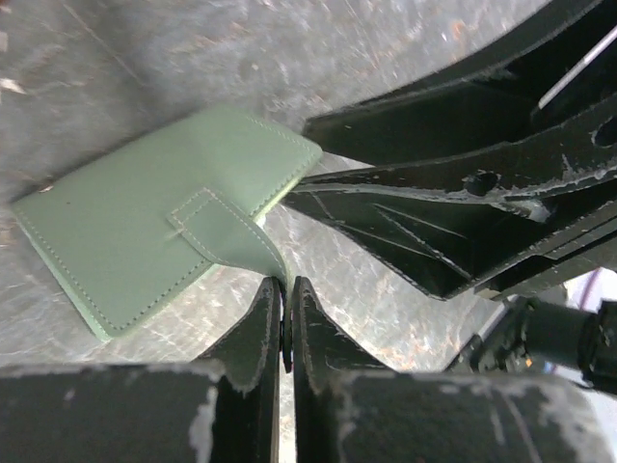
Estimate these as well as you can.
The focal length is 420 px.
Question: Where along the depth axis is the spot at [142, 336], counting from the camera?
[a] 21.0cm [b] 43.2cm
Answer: [a]

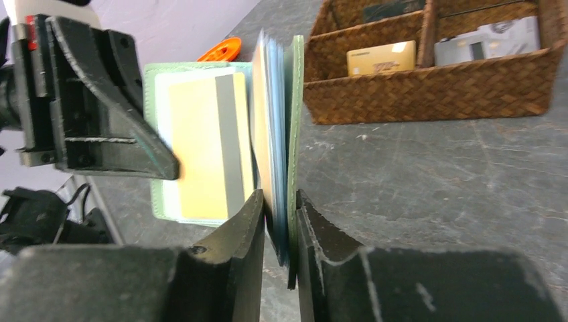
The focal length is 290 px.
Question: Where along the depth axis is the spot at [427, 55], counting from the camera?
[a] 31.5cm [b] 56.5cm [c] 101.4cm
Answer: [a]

